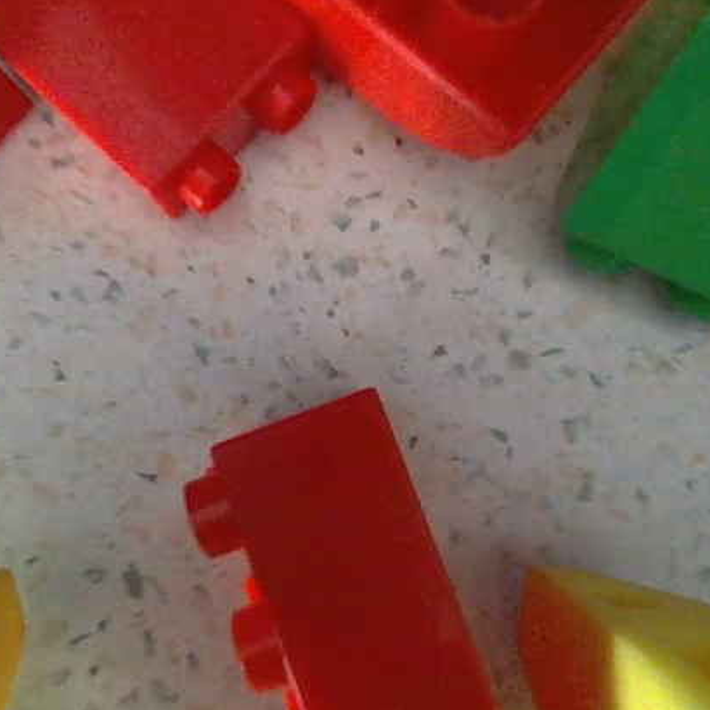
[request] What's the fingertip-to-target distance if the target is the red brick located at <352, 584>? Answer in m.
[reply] 0.027
